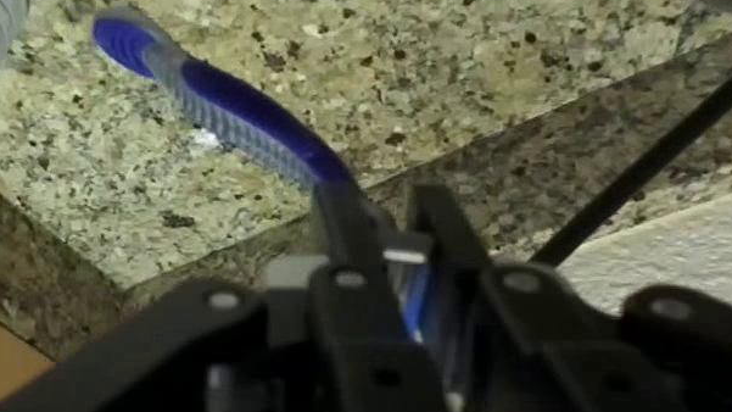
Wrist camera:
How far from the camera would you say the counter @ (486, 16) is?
~17.2 inches
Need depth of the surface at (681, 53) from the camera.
~17.8 inches
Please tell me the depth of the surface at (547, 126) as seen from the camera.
~18.6 inches
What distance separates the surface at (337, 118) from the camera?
~19.1 inches
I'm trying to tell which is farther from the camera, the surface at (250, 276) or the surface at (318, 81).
The surface at (250, 276)
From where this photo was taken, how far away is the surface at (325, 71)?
~18.1 inches
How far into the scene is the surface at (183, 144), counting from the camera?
~19.8 inches
